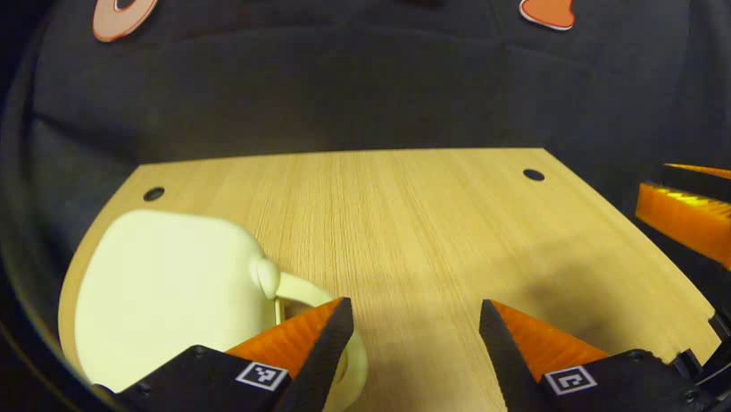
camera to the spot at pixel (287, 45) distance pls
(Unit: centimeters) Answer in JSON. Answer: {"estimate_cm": 47.3}
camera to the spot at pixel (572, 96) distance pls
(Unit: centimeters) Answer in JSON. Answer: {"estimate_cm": 54.7}
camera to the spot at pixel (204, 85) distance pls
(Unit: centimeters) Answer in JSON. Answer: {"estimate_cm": 50.7}
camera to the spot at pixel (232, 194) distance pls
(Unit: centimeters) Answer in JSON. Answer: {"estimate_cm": 63.4}
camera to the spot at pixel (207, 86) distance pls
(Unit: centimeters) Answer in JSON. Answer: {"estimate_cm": 51.2}
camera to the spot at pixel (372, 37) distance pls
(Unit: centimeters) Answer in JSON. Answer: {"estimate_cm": 47.8}
